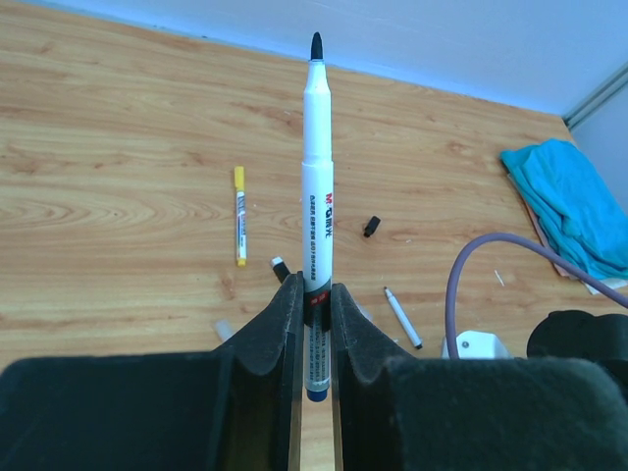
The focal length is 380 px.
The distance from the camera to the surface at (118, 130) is 478mm.
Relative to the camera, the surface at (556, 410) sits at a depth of 32mm.
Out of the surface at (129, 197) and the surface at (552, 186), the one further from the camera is the surface at (552, 186).
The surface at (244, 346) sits 82mm from the camera.
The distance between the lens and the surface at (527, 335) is 541mm.
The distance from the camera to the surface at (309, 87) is 107mm.
